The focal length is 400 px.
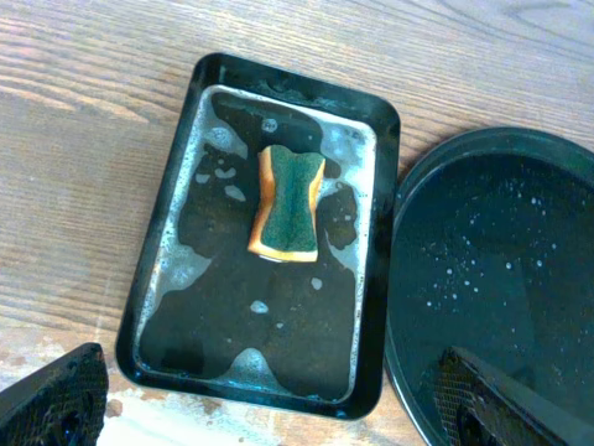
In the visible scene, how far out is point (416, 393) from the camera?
12.93 inches

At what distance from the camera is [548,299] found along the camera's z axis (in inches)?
15.41

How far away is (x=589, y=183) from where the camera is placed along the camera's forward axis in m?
0.448

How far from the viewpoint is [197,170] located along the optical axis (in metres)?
0.336

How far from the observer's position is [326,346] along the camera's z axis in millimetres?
321

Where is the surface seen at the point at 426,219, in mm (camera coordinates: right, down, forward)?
(120, -3, 383)

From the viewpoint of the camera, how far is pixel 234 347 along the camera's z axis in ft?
0.990

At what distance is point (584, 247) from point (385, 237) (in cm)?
23.3

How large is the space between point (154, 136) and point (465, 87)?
1.106ft

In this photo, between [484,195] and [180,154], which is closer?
[180,154]

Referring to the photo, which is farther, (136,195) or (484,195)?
(484,195)

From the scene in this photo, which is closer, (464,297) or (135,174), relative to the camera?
(135,174)

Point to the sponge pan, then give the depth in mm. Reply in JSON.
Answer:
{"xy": [156, 268], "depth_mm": 303}

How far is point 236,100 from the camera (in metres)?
0.367

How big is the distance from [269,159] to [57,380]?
27.2 cm

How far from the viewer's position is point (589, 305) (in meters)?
0.401

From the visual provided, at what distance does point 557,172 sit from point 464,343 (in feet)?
0.731

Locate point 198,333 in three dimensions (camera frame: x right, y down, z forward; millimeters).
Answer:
(-74, 83, 297)
